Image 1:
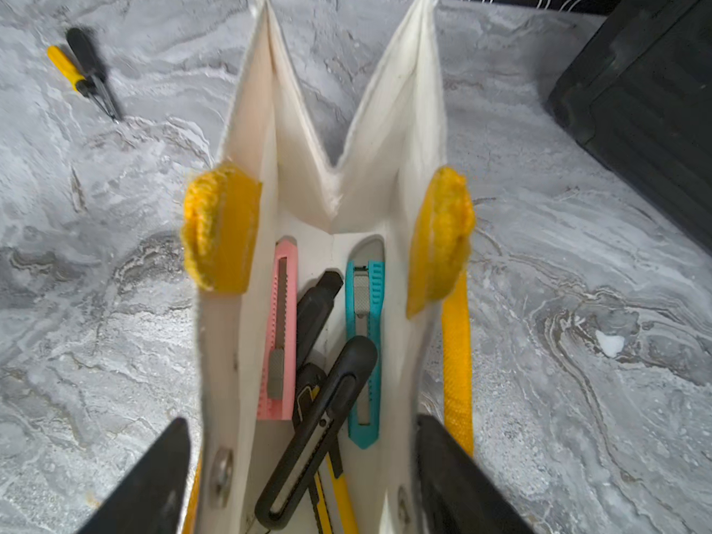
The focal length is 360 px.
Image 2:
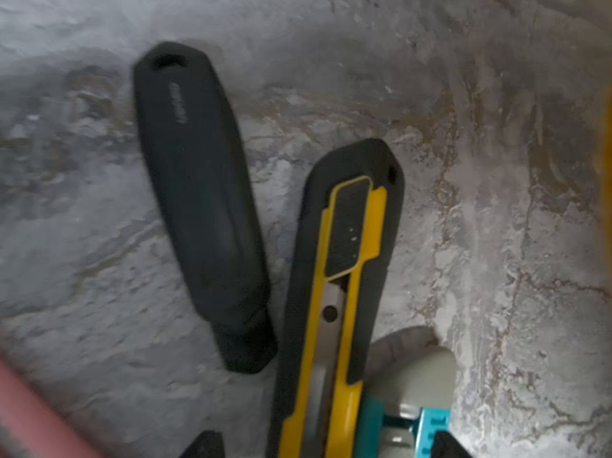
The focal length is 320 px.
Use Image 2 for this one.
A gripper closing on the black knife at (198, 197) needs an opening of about 3.0cm.
